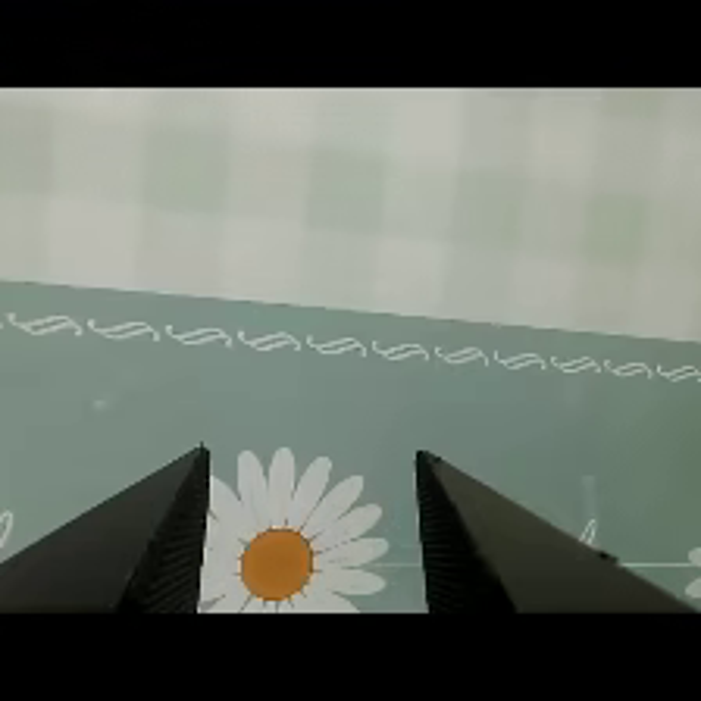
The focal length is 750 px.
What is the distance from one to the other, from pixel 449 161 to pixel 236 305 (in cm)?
13.0

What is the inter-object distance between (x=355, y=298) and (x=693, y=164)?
0.208 meters

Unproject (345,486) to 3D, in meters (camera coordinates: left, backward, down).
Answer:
(-0.010, -0.385, 0.064)

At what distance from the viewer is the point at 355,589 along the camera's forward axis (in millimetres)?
393

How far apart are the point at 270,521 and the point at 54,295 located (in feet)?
0.491

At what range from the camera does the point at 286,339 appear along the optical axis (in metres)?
0.368

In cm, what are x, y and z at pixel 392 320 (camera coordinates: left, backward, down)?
(-3.4, -38.2, -2.1)

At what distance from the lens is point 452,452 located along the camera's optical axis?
399mm

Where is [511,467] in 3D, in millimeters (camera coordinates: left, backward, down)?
(-101, -410, 58)

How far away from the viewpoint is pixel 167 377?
356 millimetres

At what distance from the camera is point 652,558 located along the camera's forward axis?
44.1 centimetres

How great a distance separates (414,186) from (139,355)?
158mm

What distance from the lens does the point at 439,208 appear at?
0.381 metres

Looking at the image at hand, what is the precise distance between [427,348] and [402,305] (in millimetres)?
27

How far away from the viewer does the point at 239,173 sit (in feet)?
1.158

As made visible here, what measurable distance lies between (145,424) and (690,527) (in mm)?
321

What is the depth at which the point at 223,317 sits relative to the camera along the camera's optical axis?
359mm

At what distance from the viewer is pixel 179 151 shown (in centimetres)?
34.4
